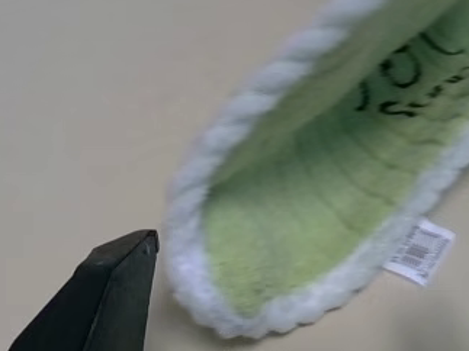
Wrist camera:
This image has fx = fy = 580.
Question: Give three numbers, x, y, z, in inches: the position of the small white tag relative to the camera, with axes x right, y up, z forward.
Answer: (2.1, -0.7, 7.6)

